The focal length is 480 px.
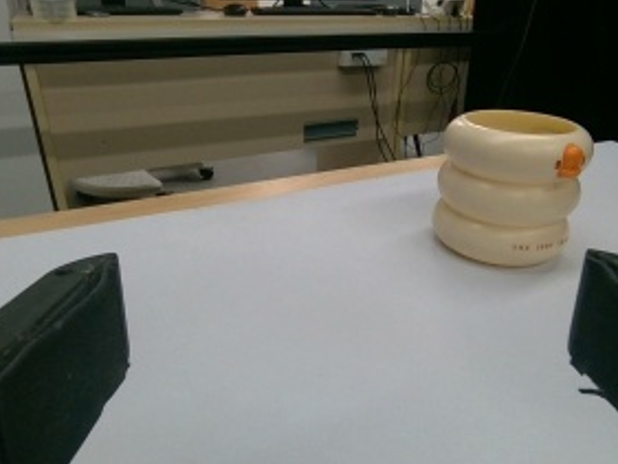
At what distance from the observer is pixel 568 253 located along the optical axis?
385 millimetres

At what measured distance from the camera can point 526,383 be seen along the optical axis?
0.250 meters

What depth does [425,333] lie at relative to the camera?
0.287m

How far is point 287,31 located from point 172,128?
1.474 feet

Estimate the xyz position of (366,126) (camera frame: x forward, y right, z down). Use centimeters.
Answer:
(172.9, 20.4, -37.8)

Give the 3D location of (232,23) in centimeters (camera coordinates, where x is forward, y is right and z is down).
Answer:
(136.6, -22.0, -59.6)

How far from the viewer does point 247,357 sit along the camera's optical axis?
0.263 m

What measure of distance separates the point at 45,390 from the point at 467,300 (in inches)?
11.58

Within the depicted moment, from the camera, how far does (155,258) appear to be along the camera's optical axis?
1.188 feet

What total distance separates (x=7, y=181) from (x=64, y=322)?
4.695ft

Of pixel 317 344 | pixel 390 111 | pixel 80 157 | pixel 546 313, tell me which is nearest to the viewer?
pixel 317 344

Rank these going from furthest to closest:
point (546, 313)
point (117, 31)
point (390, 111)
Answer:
point (390, 111), point (117, 31), point (546, 313)

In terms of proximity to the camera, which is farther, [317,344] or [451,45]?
[451,45]

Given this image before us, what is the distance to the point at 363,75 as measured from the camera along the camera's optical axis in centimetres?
163.6

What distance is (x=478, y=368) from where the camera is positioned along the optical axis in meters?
0.260

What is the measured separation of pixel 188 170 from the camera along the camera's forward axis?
224.9 centimetres

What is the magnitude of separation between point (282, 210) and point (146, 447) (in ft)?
0.905

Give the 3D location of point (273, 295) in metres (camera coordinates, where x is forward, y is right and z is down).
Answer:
(0.320, -0.024, 0.043)

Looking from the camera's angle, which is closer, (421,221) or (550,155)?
(550,155)

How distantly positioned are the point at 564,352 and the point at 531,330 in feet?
0.075

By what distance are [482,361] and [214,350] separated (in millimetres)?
150

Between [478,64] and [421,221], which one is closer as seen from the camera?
[421,221]

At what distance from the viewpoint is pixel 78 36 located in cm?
118.5
